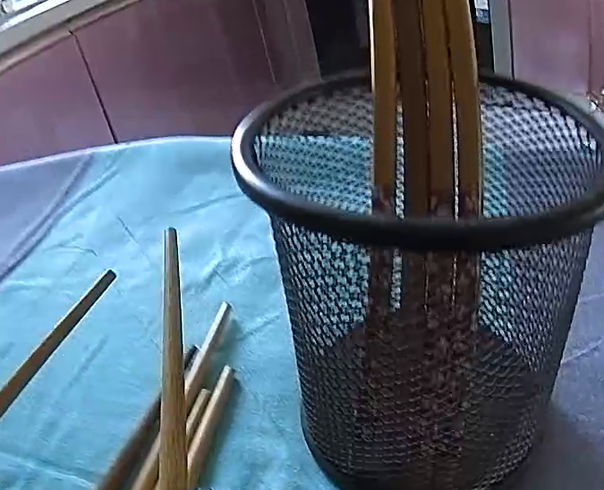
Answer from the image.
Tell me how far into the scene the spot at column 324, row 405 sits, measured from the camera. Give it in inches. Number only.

5.5

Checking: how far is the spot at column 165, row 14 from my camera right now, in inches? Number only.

52.9

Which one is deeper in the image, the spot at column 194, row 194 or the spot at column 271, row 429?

spot at column 194, row 194

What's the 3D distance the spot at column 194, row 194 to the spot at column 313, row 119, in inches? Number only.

6.5

